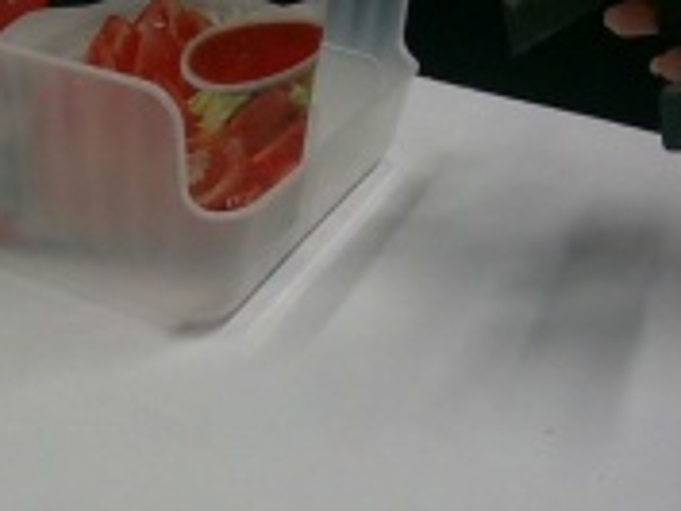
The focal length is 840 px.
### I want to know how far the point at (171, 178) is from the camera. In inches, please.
10.1 inches

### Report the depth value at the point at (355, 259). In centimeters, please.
36.1 centimeters

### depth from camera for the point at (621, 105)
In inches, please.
24.1 inches

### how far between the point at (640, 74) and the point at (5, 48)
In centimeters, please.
46.5 centimeters

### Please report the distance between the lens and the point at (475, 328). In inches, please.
13.0 inches

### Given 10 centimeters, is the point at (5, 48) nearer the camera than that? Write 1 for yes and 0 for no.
0

